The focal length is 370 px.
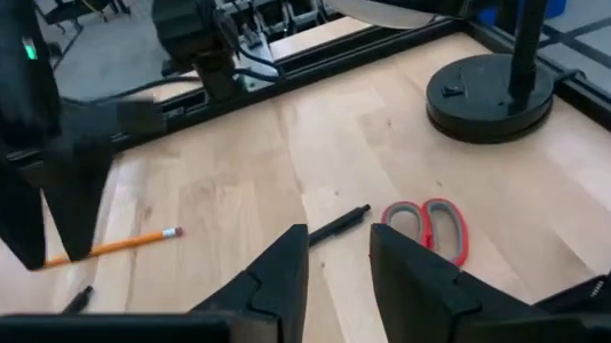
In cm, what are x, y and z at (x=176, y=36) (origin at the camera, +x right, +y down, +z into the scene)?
(-16.0, -16.8, 45.7)

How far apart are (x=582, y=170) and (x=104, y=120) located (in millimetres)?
380

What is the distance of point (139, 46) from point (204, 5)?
119.30 inches

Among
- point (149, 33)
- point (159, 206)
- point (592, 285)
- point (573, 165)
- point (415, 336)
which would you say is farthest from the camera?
point (149, 33)

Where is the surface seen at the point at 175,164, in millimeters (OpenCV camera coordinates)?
(-175, -10, 495)

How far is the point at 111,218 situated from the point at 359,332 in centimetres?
33.1

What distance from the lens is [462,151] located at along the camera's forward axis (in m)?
0.382

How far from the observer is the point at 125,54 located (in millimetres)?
3038

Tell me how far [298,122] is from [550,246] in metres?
0.311

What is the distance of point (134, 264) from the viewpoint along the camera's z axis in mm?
384

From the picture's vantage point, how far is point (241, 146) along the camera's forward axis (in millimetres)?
484

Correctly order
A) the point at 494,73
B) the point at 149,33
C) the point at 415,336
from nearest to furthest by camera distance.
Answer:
the point at 415,336 < the point at 494,73 < the point at 149,33

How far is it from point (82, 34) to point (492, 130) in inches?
176.89

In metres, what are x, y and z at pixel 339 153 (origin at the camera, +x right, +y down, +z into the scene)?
(0.039, -0.020, 0.428)

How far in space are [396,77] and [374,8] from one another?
0.850ft

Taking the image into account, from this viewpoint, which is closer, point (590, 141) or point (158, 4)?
point (590, 141)

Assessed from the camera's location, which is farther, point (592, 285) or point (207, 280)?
point (207, 280)

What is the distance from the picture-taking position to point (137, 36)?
3297 mm

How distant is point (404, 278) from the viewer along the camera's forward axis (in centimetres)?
7.7

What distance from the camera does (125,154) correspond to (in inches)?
21.42

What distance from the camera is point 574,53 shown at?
1792 millimetres

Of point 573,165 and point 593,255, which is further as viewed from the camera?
point 573,165

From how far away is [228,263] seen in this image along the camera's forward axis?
35.6 cm
